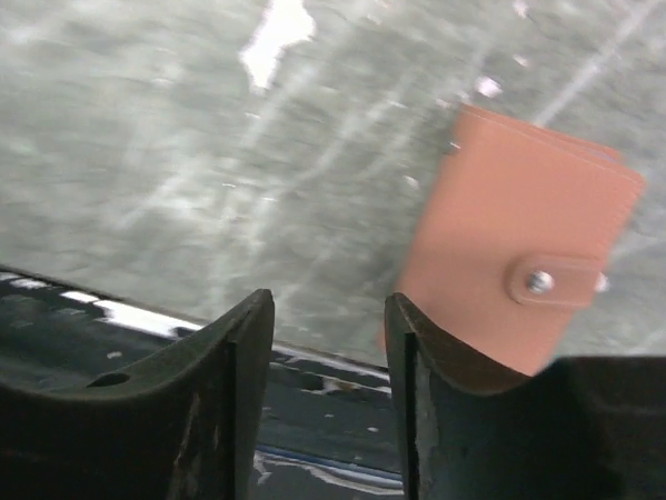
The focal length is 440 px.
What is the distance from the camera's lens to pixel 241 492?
0.355 feet

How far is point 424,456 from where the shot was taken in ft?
0.272

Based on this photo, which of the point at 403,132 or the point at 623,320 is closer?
the point at 403,132

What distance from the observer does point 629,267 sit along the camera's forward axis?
7.74 inches

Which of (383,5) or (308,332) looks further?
(308,332)

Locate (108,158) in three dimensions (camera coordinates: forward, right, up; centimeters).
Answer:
(17.4, -8.9, 3.6)

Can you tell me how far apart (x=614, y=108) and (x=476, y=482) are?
0.172m

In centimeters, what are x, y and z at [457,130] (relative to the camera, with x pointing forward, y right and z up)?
(16.4, 4.7, 4.5)

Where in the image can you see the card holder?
(516, 251)

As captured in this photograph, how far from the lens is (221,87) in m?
0.166

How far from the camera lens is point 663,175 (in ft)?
0.596

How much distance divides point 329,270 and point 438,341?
10.1cm

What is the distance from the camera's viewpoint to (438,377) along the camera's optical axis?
0.244ft

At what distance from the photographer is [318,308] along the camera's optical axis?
20.0 centimetres

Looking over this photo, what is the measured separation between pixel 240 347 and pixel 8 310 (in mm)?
148

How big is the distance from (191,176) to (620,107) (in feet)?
0.576

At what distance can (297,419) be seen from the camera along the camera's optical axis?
0.221m

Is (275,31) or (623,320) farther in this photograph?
(623,320)
